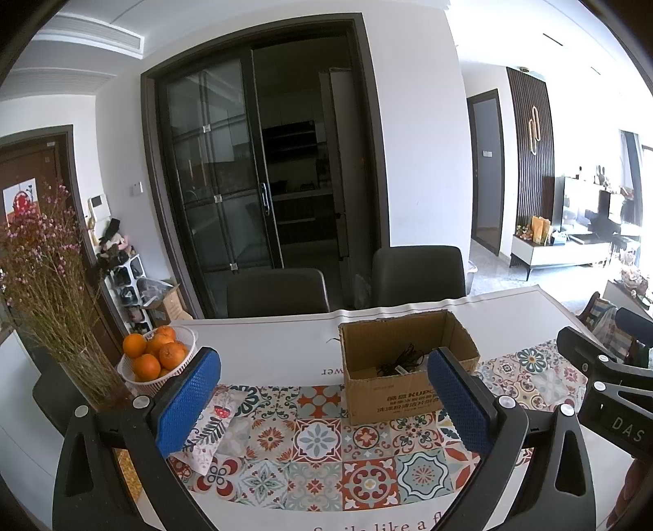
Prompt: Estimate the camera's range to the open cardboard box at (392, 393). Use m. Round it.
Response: 0.37

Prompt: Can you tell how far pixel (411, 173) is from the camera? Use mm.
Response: 1402

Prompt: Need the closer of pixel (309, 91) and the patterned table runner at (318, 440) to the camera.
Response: patterned table runner at (318, 440)

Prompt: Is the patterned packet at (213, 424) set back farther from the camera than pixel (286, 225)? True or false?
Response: False.

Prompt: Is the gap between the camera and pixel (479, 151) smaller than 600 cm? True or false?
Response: True.

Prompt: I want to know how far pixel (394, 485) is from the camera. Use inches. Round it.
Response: 11

